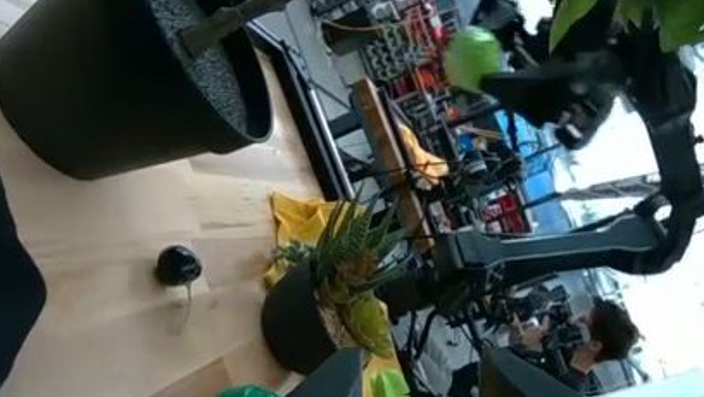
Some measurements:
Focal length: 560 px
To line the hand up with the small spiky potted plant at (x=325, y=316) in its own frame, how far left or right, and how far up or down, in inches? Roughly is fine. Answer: Shift 2 in to the left and 4 in down.
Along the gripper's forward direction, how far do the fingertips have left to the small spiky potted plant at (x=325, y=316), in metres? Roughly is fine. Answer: 0.29 m along the approach axis.
